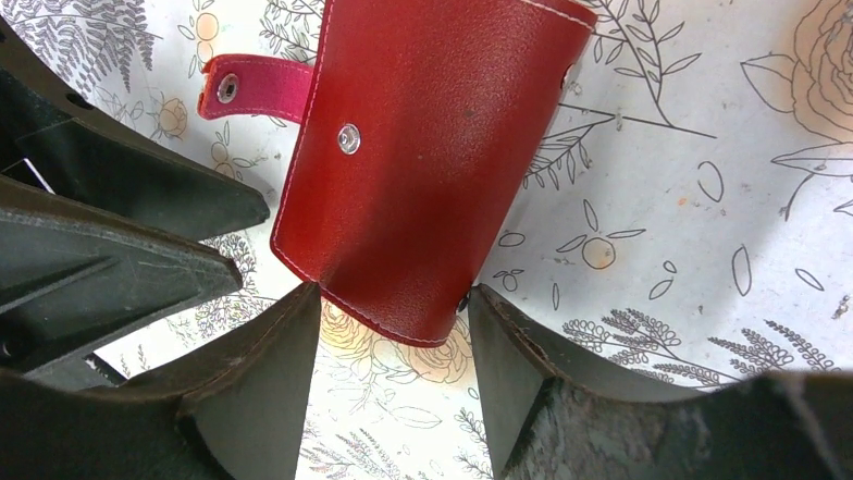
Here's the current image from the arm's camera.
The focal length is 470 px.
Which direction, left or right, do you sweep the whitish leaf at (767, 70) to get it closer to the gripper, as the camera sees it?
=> Left
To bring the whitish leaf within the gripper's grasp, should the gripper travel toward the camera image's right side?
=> Yes
